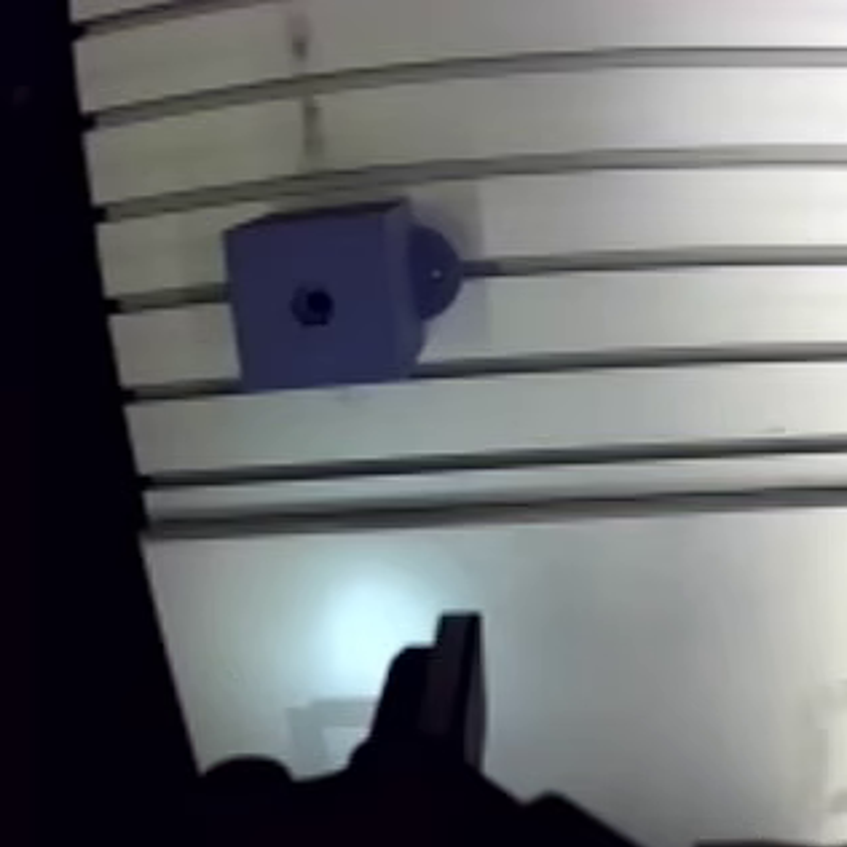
Q1. the depth at the blue block, in inches? Answer in JSON.
A1. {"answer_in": 16.8}

Q2. Ignore everything else; how wide is the blue block, in inches? Answer in JSON.
A2. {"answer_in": 3.0}

